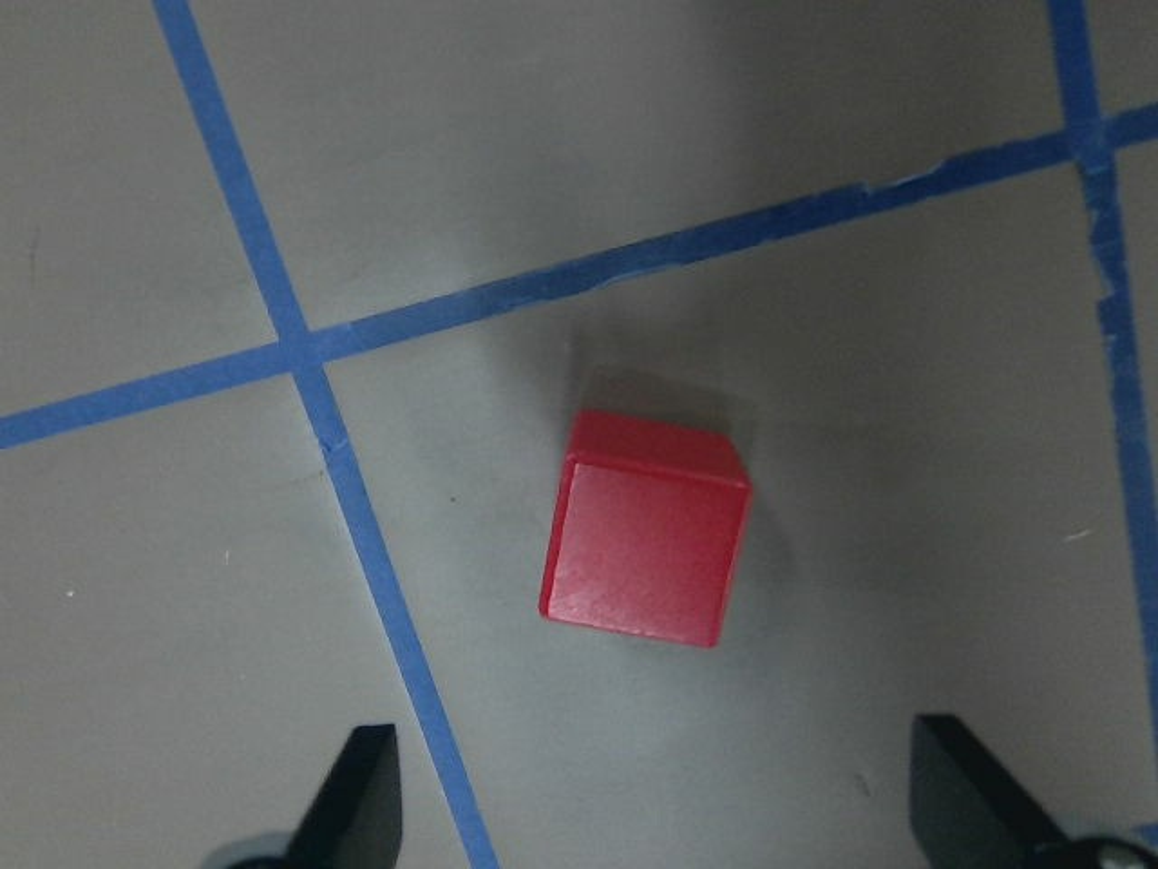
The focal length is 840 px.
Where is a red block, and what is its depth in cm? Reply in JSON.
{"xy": [654, 493], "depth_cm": 21.2}
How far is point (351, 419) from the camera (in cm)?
26.2
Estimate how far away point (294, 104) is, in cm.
23.8
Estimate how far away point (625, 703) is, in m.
0.284
